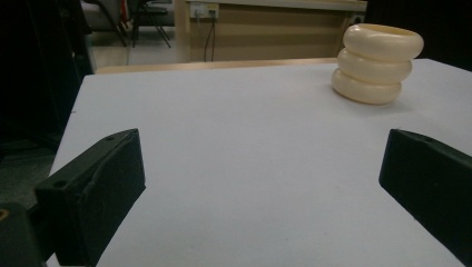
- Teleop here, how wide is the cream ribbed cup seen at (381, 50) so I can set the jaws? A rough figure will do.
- 10 centimetres
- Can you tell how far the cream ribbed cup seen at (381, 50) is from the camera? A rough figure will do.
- 32 centimetres
